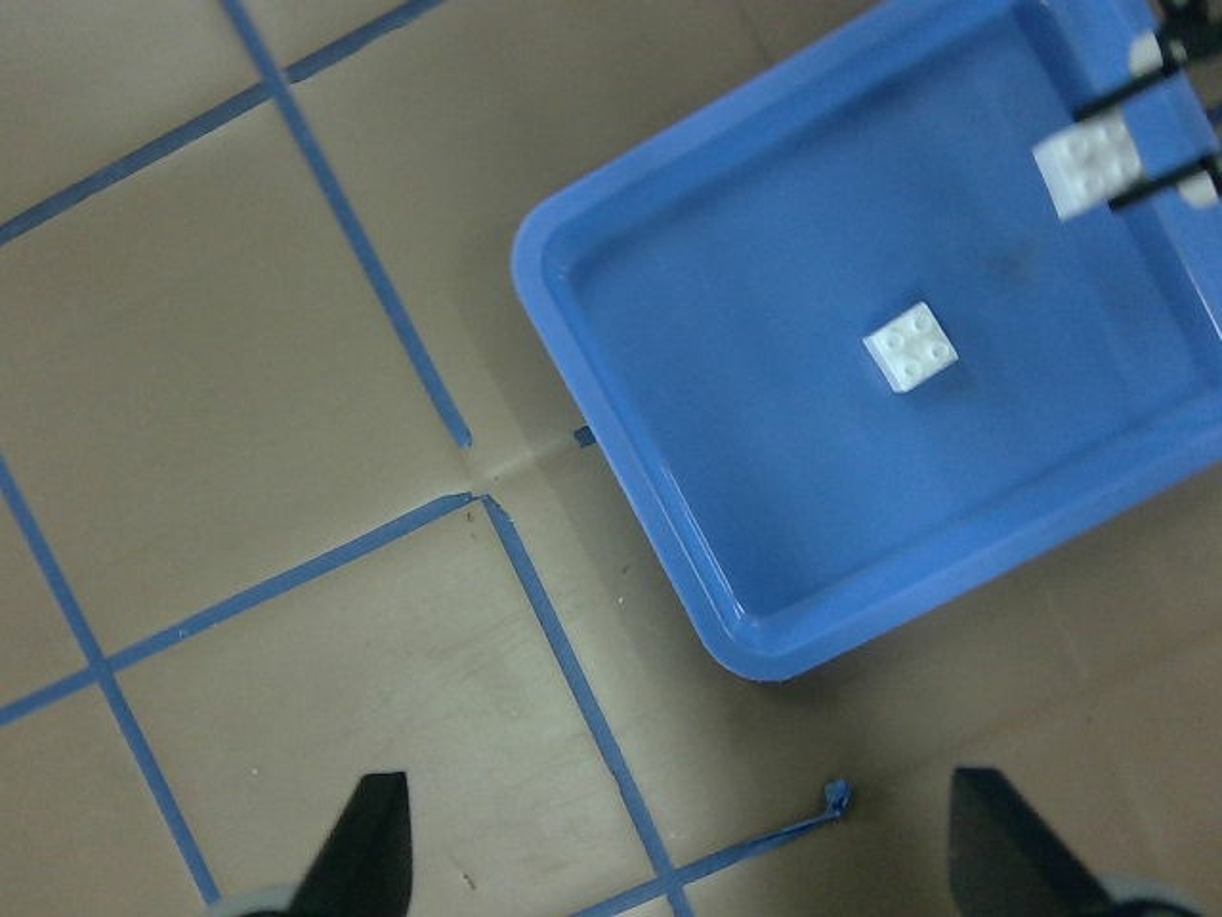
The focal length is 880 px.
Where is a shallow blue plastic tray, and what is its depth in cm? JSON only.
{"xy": [707, 281], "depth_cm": 46.9}
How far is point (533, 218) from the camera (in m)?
0.441
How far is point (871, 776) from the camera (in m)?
0.481
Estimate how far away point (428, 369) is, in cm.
48.1
